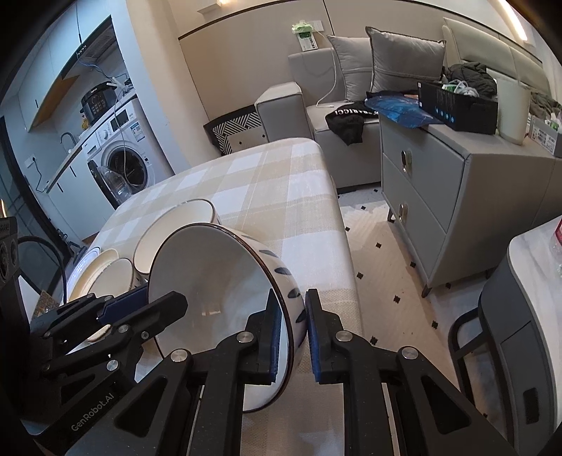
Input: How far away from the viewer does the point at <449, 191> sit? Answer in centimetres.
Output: ~30 cm
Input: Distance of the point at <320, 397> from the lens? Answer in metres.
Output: ~0.13 m
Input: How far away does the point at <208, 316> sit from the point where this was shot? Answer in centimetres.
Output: ~16 cm
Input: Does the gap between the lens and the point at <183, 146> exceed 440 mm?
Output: yep
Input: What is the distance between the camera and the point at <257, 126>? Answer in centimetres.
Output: ~142 cm
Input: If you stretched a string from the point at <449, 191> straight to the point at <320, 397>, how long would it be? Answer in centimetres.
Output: ~38 cm
